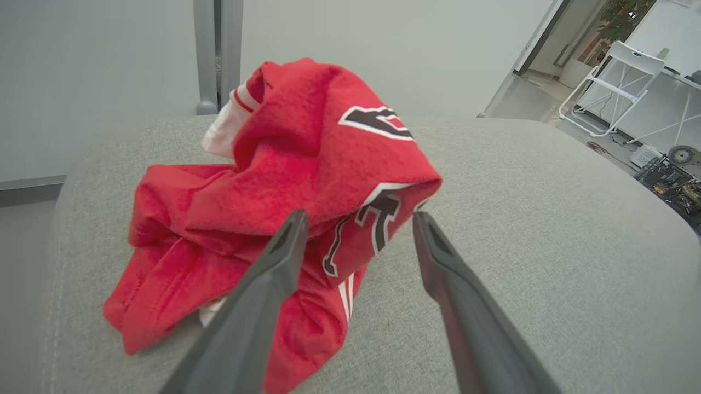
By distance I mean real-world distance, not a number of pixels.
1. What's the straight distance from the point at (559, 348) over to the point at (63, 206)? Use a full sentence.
The actual distance between the point at (559, 348) and the point at (63, 206) is close to 0.444 metres.
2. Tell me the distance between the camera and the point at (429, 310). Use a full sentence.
From the viewpoint of this photo, the point at (429, 310) is 0.203 metres away.
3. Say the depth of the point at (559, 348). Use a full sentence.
Seen from the camera, the point at (559, 348) lies at a depth of 0.218 metres.
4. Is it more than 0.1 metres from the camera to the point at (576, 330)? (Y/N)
Y
